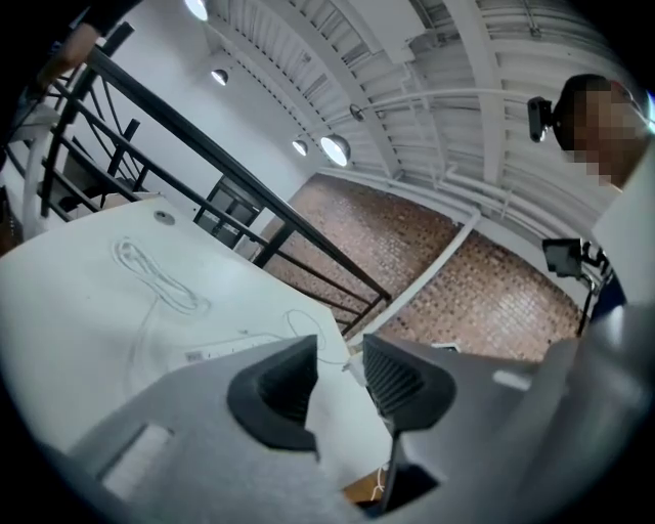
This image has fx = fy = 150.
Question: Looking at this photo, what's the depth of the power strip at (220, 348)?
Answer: 0.20 metres

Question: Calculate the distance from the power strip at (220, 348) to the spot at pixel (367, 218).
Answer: 2.83 metres

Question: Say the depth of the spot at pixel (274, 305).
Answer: 0.43 metres

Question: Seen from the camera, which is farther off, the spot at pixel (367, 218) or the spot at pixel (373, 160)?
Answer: the spot at pixel (373, 160)

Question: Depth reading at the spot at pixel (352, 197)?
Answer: 3.32 metres

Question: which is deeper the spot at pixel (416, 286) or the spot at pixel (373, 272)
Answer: the spot at pixel (373, 272)

